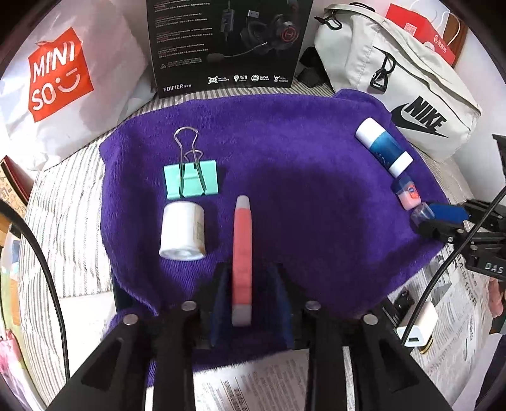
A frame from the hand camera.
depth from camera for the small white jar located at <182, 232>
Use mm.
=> The small white jar located at <182, 232> sits about 108 millimetres away.
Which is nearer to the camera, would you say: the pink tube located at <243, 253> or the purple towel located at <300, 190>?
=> Looks like the pink tube.
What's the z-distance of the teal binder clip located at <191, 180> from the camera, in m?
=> I'd estimate 0.142 metres.
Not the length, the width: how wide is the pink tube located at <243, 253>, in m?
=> Best guess: 0.012 metres.
